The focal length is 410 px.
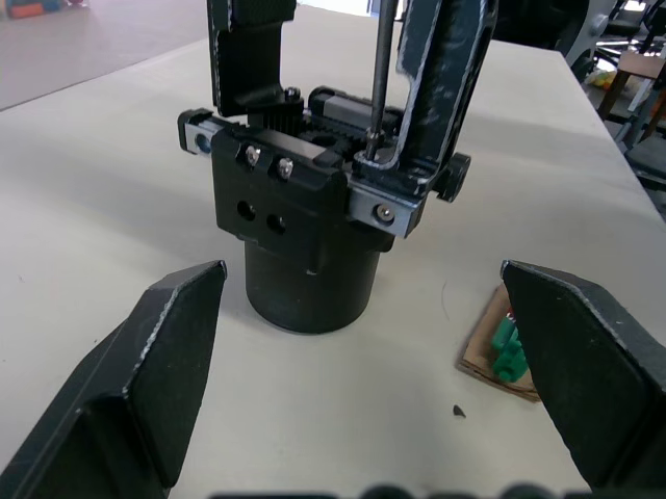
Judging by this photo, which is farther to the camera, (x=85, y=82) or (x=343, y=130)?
(x=85, y=82)

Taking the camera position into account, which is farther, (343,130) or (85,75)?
(85,75)

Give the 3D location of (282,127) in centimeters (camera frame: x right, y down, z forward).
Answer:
(-1.6, -3.9, 13.4)

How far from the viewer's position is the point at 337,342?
141 millimetres

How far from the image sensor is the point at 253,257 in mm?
131

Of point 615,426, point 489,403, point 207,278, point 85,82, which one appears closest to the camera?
point 615,426

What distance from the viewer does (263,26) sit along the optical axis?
0.374 feet

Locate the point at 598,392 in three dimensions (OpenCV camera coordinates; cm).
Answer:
(4.4, 2.4, 6.7)

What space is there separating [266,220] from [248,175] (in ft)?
0.042

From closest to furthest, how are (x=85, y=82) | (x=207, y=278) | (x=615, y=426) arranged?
(x=615, y=426) < (x=207, y=278) < (x=85, y=82)

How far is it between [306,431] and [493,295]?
3.71 inches

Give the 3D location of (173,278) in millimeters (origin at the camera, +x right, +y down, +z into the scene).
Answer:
(-32, 6, 84)

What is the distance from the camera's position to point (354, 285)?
13.3 centimetres

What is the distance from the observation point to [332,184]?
0.312 ft

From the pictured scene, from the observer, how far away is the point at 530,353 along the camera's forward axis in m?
0.088

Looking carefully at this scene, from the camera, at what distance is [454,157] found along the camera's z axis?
11.5 cm

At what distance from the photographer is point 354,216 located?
0.346 ft

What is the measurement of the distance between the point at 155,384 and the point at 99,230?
5.22 inches

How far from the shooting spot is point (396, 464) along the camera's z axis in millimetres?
110

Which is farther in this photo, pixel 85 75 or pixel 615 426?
pixel 85 75

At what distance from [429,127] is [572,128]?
299 mm

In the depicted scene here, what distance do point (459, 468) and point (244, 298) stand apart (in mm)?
89

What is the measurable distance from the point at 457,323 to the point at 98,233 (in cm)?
15.0
